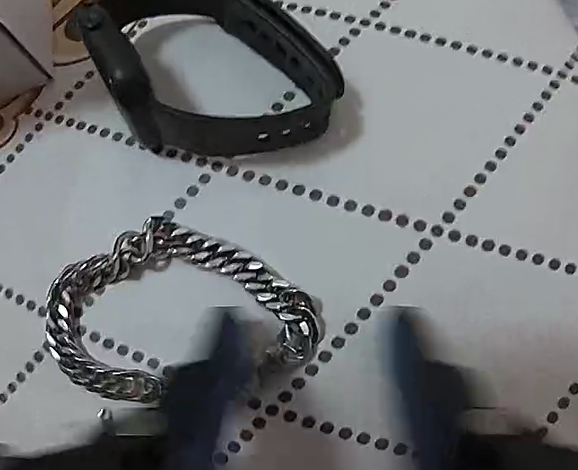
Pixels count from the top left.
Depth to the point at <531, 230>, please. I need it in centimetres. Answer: roughly 13.0 centimetres
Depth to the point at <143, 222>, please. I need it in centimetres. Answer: roughly 14.3 centimetres
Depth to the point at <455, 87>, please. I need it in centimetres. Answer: roughly 14.1 centimetres
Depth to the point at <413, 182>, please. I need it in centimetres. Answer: roughly 13.7 centimetres
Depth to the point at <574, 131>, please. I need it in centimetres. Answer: roughly 13.4 centimetres
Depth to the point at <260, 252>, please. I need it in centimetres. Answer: roughly 13.8 centimetres
